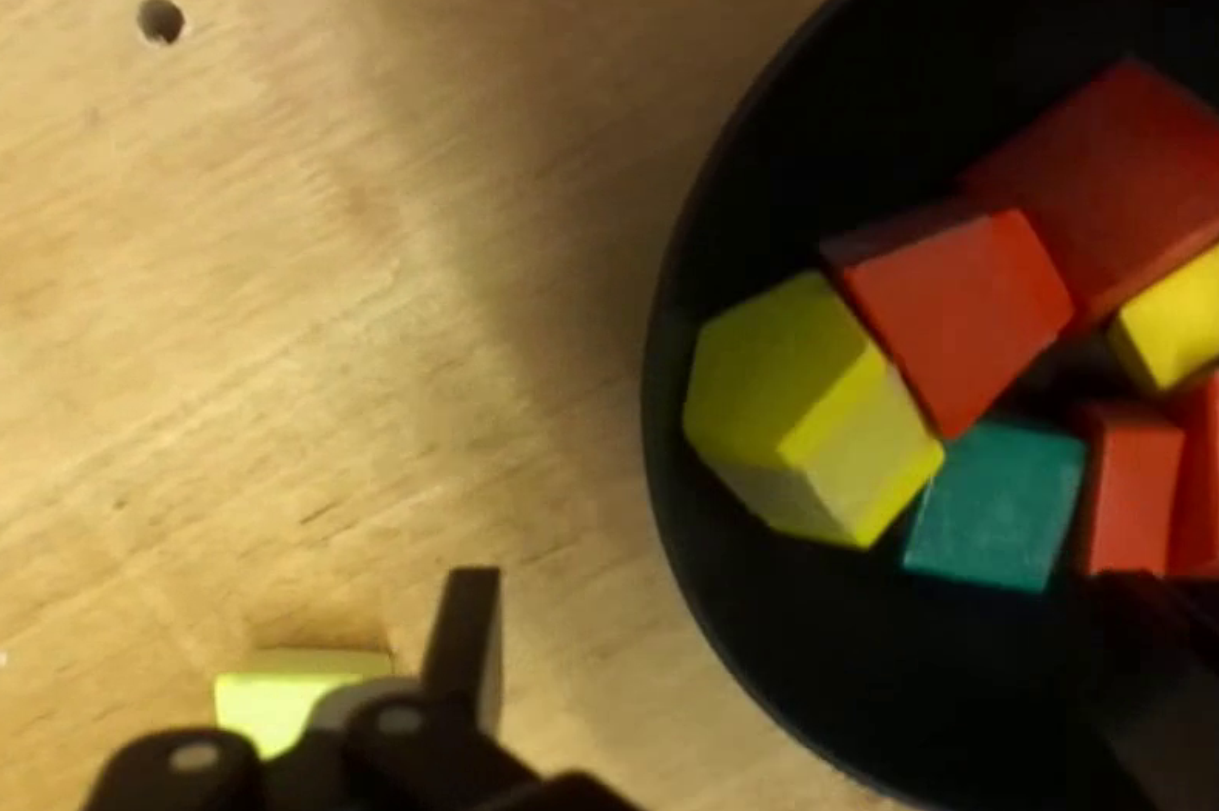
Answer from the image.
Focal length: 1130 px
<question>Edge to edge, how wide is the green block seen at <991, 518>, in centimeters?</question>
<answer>3.0 cm</answer>
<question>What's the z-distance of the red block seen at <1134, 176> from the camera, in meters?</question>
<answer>0.207 m</answer>
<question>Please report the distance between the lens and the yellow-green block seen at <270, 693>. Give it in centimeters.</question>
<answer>25.3 cm</answer>
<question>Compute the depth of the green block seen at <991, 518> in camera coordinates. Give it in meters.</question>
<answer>0.233 m</answer>
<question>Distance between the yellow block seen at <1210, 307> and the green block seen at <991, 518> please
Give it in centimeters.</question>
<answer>5.8 cm</answer>
